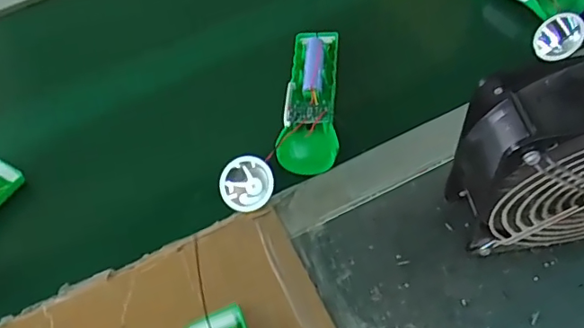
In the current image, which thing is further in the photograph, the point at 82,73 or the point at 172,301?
the point at 82,73

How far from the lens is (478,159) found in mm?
338

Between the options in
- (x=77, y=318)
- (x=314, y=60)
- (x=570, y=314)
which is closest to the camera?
(x=570, y=314)

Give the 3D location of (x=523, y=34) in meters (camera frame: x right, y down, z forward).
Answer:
(0.217, -0.121, 0.491)

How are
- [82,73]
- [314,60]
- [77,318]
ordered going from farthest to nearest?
[82,73], [314,60], [77,318]

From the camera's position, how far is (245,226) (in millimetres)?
410

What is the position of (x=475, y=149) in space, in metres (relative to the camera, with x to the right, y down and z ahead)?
(0.118, -0.009, 0.336)

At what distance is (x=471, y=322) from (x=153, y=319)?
9.05 inches

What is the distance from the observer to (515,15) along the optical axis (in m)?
0.490

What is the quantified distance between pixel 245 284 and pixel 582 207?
233mm

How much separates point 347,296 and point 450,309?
7.2cm

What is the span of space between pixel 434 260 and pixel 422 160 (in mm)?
83

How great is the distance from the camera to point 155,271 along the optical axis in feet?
1.340

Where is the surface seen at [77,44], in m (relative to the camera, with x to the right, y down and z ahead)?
(-0.290, -0.162, 0.700)

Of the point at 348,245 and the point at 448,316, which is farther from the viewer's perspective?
the point at 348,245

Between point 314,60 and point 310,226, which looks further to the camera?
point 314,60

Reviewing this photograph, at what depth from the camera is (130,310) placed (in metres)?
0.396

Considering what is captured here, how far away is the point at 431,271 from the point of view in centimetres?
38.6

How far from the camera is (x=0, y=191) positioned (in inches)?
17.58

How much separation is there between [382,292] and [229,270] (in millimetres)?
115

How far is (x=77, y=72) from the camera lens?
709 millimetres

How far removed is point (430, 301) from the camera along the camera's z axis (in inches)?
14.75

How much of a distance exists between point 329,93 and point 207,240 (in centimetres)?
16.3
